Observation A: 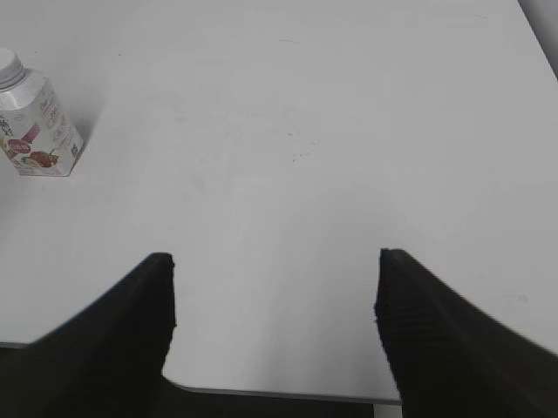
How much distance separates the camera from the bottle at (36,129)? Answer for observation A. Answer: 39.7 cm
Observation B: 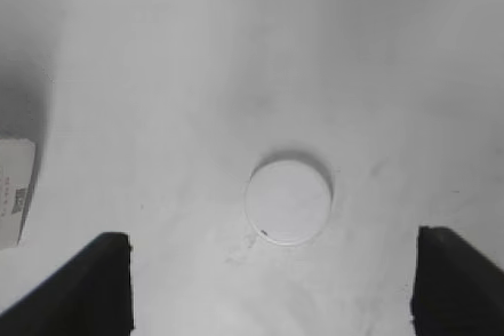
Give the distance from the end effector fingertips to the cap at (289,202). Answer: 13.0 cm
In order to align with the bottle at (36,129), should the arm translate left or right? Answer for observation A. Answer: Left
